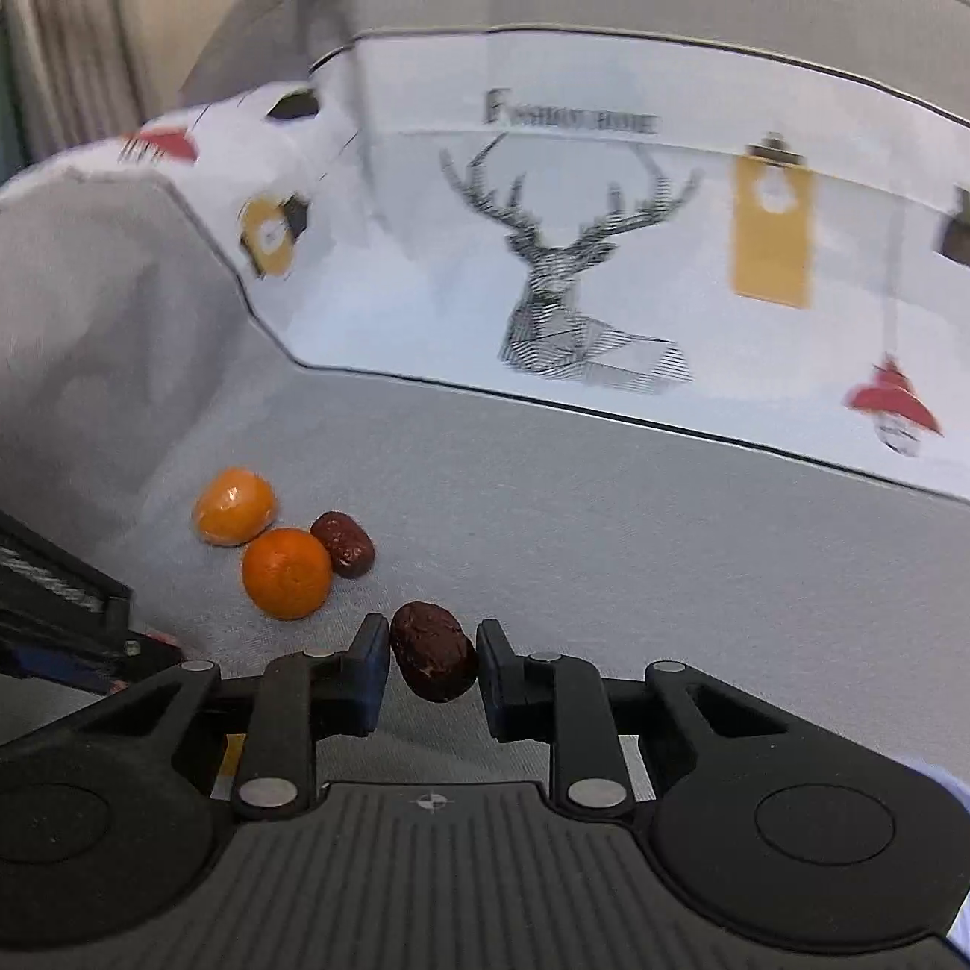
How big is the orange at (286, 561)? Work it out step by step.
Real size ≈ 3.9 cm
Edge pixels: (286, 528), (286, 619)
Size in pixels = 619 - 528 = 91 px
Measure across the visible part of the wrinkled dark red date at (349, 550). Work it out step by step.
Real size ≈ 3.3 cm
Edge pixels: (327, 512), (363, 574)
Size in pixels = √((363 - 327)² + (574 - 512)²) = 72 px
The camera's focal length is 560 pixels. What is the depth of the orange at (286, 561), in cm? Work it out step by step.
Distance from the camera = focal length · real size / size in pixels = 560 · 3.9 / 91 = 24.0 cm
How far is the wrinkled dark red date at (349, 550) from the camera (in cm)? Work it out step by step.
Distance from the camera = focal length · real size / size in pixels = 560 · 3.3 / 72 = 25.7 cm
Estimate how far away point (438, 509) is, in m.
0.28
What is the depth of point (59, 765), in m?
0.05
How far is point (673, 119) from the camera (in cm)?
31.2
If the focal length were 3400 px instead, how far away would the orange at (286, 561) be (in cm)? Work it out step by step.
Distance from the camera = focal length · real size / size in pixels = 3400 · 3.9 / 91 = 145.7 cm
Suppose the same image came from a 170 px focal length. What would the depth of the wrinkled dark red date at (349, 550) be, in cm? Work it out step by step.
Distance from the camera = focal length · real size / size in pixels = 170 · 3.3 / 72 = 7.8 cm
